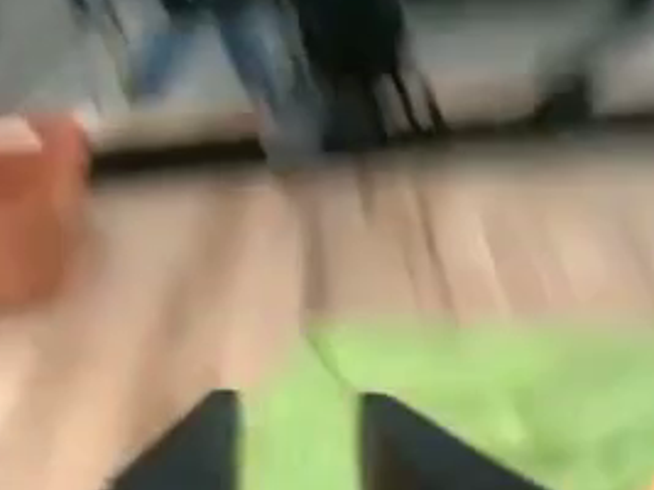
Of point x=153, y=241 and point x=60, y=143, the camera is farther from point x=60, y=143.
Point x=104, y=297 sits 53.7 cm from the camera.
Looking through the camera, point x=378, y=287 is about 51.6 cm away.
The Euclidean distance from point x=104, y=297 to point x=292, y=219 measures 14.9 cm.
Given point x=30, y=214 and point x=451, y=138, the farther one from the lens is point x=451, y=138.
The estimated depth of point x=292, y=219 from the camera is 58.9 cm.
